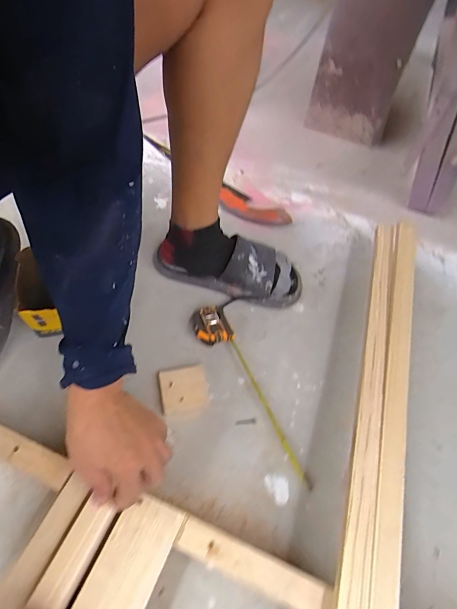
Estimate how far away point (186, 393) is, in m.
0.55
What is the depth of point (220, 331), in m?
0.54
